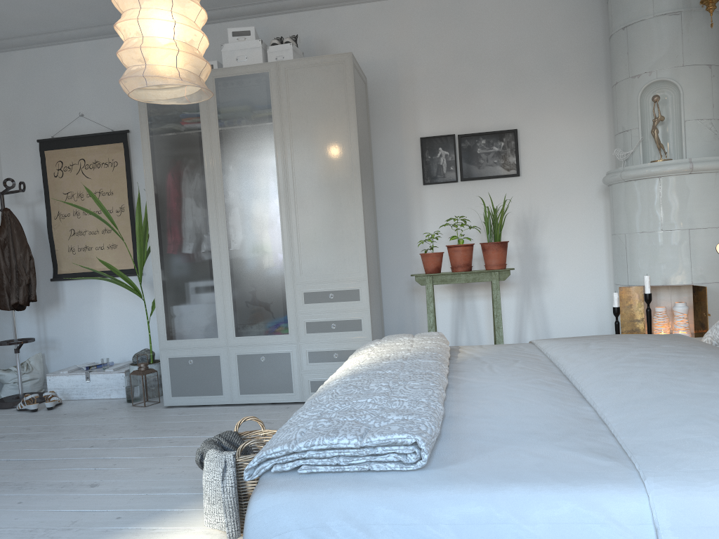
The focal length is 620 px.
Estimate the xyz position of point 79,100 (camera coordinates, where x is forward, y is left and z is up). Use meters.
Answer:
(4.92, 2.21, 1.43)

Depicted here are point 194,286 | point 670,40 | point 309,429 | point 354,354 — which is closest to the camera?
point 309,429

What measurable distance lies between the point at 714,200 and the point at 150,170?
135 inches

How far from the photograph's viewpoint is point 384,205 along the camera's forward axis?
15.1 ft

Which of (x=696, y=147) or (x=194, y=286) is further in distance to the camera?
(x=194, y=286)

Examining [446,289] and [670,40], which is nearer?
[670,40]

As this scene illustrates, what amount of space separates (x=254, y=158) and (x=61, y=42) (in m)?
2.42

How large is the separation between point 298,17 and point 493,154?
5.79ft

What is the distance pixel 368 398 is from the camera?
1490 mm

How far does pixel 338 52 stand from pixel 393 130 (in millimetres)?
713

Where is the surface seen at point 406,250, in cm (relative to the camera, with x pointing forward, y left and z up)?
(458, -34, 23)

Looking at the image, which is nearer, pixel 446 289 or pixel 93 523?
pixel 93 523

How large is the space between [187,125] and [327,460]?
21.1ft

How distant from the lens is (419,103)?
14.8 ft

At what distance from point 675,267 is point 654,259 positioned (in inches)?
4.6

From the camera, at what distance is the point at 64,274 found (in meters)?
5.01

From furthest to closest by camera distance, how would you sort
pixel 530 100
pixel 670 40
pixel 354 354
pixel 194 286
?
pixel 194 286
pixel 530 100
pixel 670 40
pixel 354 354

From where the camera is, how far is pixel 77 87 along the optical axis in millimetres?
4920

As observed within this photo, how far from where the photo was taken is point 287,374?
4.01 m

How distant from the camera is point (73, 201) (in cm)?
495

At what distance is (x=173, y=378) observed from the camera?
414 centimetres

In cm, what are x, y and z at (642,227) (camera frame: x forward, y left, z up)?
(367, -167, 31)

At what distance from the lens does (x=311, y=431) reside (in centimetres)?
130
